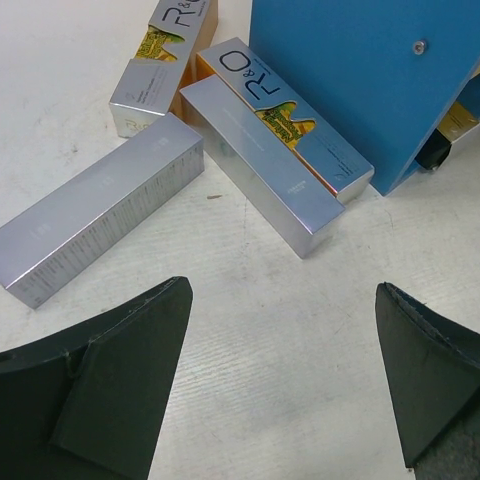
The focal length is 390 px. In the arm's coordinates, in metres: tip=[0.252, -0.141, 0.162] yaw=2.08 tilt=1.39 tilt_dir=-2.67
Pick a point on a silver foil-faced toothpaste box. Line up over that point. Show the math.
Silver foil-faced toothpaste box: pixel (47, 245)
Spot straight below the gripper: (250, 367)
Gap right in the image ≈ -0.137 m
Gap up in the image ≈ 0.060 m
Image right, in the arm's axes = (cos(yaw), sin(yaw)) = (cos(2.08), sin(2.08)) = (-0.487, 0.873)
Image up, in the arm's axes = (-sin(yaw), cos(yaw)) = (-0.873, -0.487)
Move = gap right · image right + gap up · image up = -0.137 · (-0.487, 0.873) + 0.060 · (-0.873, -0.487) = (0.014, -0.149) m
Target = tip + move = (0.252, -0.141) + (0.014, -0.149) = (0.266, -0.290) m
Length of the move = √(0.014² + (-0.149)²) = 0.150 m
Already lined up (within 0.02 m)? 0.150 ≥ 0.02, so no
